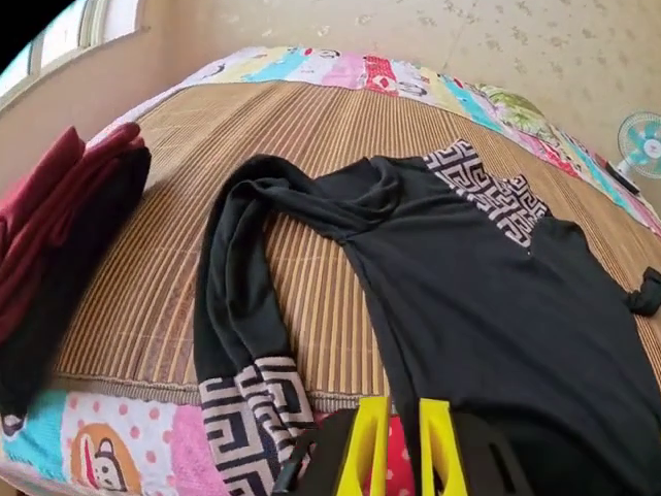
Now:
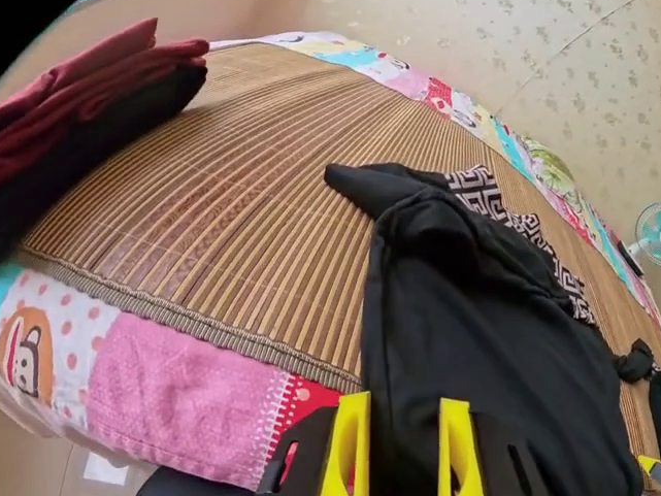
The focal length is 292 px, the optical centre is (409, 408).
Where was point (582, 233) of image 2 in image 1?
[566, 168]
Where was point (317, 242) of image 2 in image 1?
[317, 287]
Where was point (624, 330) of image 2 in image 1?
[631, 260]
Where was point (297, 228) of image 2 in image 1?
[295, 279]
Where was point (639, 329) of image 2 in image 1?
[648, 253]
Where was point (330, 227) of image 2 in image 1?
[323, 268]
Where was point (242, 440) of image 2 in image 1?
hidden
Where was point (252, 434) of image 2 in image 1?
hidden
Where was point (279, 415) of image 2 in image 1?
hidden
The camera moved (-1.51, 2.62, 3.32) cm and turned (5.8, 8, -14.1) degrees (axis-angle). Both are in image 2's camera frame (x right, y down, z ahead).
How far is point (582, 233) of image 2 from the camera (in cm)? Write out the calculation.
Match in image 1: (566, 168)
Lens distortion: too large to triangulate
Depth ≈ 77.6 cm
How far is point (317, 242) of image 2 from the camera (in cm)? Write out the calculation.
Match in image 1: (317, 287)
Lens distortion: too large to triangulate
Depth ≈ 19.5 cm
